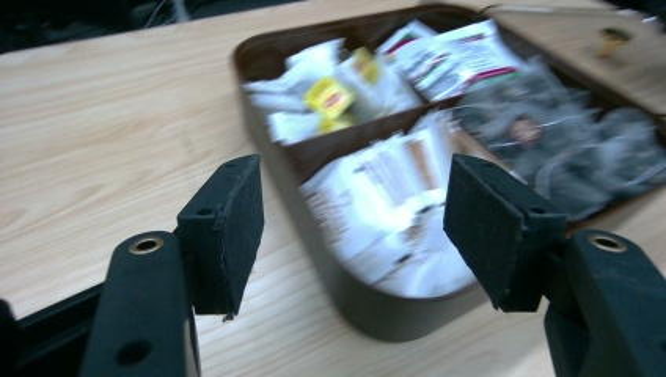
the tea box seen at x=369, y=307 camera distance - 16.2 cm.
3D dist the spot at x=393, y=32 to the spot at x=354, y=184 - 19.8 cm.
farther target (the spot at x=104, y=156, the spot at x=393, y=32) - The spot at x=393, y=32.
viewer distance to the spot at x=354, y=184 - 21.5 cm.
